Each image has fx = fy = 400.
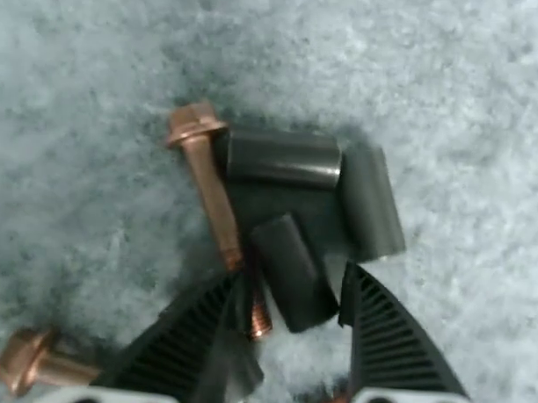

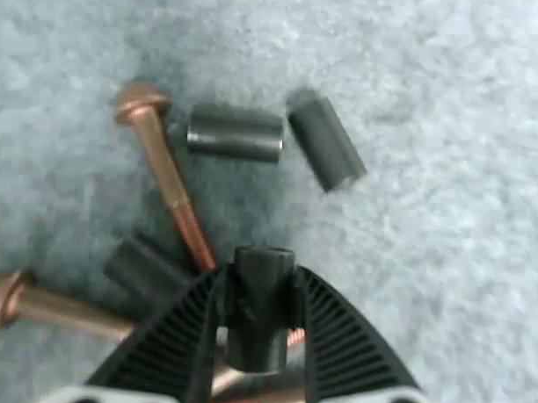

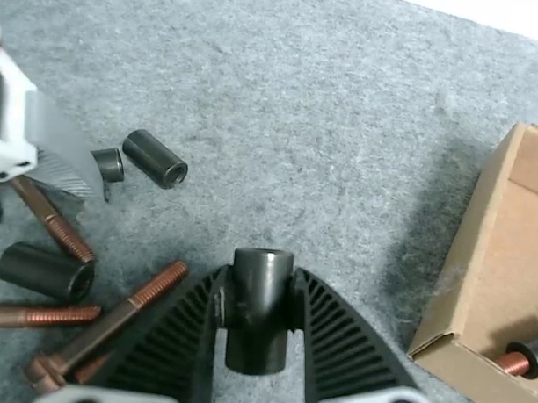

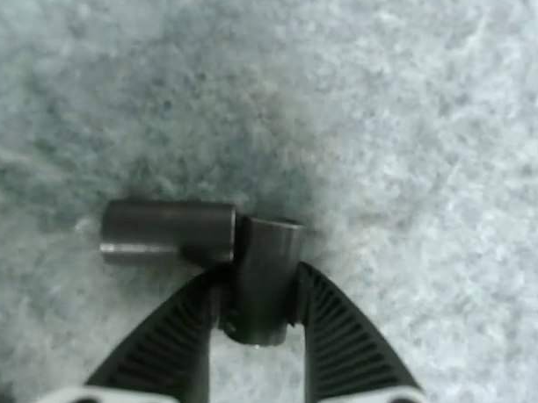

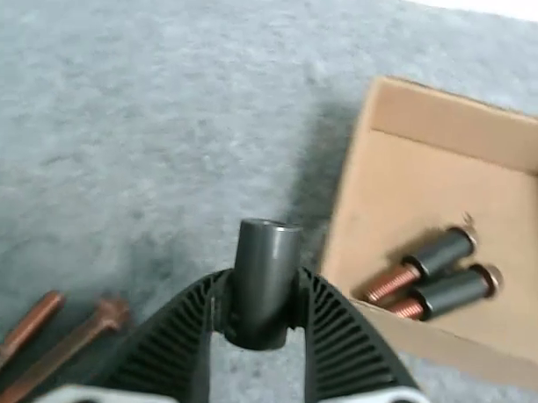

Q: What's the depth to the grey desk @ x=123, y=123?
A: 24.4 cm
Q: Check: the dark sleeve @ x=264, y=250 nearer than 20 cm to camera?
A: yes
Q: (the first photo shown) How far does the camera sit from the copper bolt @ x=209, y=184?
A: 12.1 cm
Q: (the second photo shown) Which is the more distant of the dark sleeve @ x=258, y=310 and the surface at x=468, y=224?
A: the surface at x=468, y=224
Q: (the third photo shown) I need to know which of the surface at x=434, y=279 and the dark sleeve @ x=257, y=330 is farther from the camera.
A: the surface at x=434, y=279
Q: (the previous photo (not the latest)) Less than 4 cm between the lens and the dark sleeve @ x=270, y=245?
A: no
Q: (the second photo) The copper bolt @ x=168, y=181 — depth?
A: 14.2 cm
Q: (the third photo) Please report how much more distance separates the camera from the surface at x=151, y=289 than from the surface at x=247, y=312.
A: 5.7 cm
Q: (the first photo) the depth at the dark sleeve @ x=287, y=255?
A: 11.9 cm
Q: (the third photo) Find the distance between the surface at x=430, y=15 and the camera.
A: 36.3 cm
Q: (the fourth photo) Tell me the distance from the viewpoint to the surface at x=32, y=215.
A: 10.6 cm
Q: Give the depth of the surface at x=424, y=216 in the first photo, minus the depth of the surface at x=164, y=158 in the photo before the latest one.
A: 2.5 cm
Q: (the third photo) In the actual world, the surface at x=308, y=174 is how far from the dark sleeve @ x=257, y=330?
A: 13.0 cm
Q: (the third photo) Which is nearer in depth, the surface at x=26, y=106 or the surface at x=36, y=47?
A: the surface at x=26, y=106
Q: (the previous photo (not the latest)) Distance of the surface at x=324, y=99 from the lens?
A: 11.3 cm
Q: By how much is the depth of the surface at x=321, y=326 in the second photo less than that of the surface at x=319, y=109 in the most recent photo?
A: 17.6 cm
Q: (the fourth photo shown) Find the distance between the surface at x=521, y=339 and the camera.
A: 12.6 cm
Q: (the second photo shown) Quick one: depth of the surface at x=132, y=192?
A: 14.8 cm
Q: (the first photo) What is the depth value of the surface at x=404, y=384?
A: 7.9 cm
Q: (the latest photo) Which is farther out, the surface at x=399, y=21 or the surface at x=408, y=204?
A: the surface at x=399, y=21
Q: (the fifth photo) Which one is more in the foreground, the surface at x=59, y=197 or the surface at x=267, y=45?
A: the surface at x=59, y=197
